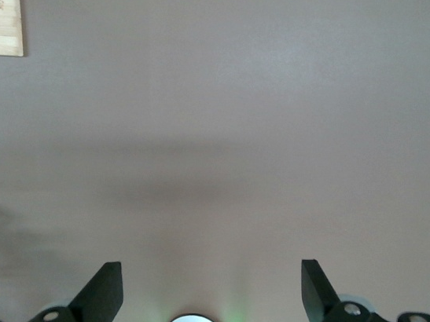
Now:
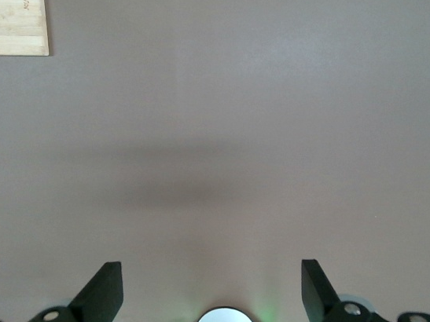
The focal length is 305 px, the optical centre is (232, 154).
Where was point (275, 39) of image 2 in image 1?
[249, 50]
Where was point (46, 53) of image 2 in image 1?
[20, 54]
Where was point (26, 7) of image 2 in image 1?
[0, 7]
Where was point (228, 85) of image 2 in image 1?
[201, 93]
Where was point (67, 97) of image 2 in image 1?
[40, 99]
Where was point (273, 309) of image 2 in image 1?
[242, 318]
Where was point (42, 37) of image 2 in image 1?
[16, 37]
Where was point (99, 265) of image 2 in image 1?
[68, 267]
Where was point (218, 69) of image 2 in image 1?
[191, 77]
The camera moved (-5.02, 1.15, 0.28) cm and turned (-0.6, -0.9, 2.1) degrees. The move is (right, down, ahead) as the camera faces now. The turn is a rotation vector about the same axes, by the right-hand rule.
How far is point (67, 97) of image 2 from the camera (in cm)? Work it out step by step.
Same point in image 1: (40, 99)
Lens distortion: small
Without the rotation = (40, 99) rotated by (0.6, 0.9, -2.1) degrees = (44, 103)
Parallax in x = 44 − 67 = -23 px
Pixels from centre = 44 − 232 = -188 px
Depth = (focal length × move right − pixels from centre × move ahead) ÷ parallax = (305 × (-5.02) − (-188) × 0.28) ÷ (-23) = (-1531.1 − (-52.64)) ÷ (-23) = -1478.46 ÷ (-23) = 64.3 cm
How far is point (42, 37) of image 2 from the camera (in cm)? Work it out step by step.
Same point in image 1: (16, 37)
Lens distortion: small
Without the rotation = (16, 37) rotated by (0.6, 0.9, -2.1) degrees = (18, 43)
Parallax in x = 18 − 42 = -24 px
Pixels from centre = 18 − 232 = -214 px
Depth = (focal length × move right − pixels from centre × move ahead) ÷ parallax = (305 × (-5.02) − (-214) × 0.28) ÷ (-24) = (-1531.1 − (-59.92)) ÷ (-24) = -1471.18 ÷ (-24) = 61.3 cm
